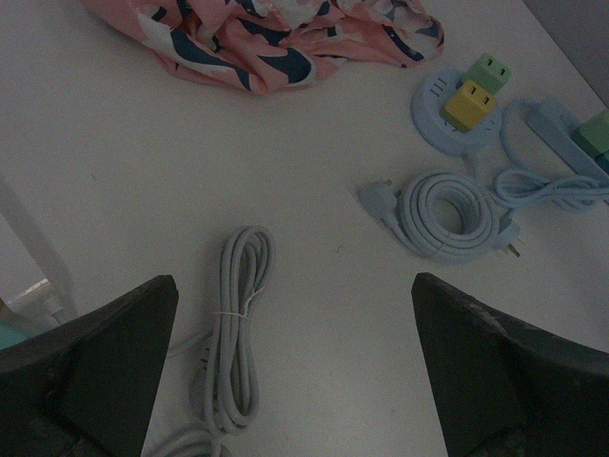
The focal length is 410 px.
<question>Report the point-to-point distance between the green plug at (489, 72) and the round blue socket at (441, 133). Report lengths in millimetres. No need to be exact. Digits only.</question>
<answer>82</answer>
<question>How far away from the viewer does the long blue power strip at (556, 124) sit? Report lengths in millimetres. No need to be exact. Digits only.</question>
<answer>529</answer>
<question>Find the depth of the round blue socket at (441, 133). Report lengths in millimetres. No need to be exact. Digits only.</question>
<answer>477</answer>
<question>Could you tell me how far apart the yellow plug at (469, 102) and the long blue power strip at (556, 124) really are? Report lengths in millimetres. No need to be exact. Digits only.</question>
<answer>169</answer>
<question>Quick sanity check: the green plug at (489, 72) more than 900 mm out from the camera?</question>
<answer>No</answer>
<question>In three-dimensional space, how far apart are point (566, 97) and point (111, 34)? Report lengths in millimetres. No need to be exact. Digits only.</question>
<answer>606</answer>
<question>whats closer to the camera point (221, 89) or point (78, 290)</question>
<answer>point (78, 290)</answer>
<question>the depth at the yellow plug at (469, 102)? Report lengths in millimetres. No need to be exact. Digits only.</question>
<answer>444</answer>
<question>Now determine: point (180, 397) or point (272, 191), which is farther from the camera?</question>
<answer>point (272, 191)</answer>
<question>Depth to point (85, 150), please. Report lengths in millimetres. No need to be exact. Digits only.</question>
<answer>384</answer>
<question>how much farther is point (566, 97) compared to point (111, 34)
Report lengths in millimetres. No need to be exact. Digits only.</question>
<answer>162</answer>
